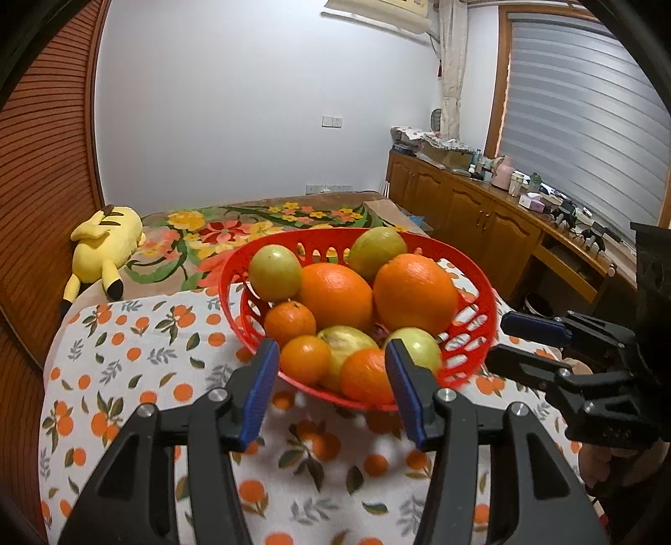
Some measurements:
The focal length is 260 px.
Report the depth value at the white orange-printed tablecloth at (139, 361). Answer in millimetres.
214 millimetres

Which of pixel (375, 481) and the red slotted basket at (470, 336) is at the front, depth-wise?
pixel (375, 481)

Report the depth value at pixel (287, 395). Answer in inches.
8.8 inches

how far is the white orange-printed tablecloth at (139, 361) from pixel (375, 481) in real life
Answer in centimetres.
26.6 centimetres

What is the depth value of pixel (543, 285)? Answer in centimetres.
128.8 centimetres

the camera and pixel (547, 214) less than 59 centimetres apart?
no

